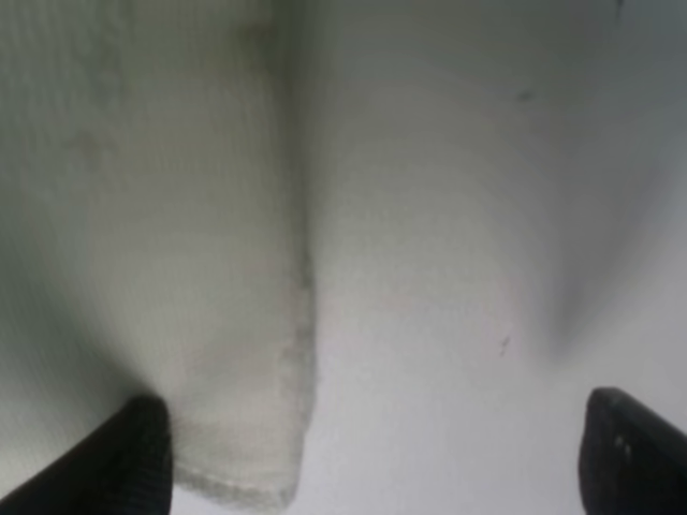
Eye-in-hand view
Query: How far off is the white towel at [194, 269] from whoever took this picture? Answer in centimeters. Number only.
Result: 11.2
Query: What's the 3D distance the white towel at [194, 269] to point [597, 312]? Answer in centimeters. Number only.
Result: 7.5
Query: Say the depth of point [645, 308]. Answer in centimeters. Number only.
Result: 12.5
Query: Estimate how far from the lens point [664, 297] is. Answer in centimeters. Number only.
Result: 12.5
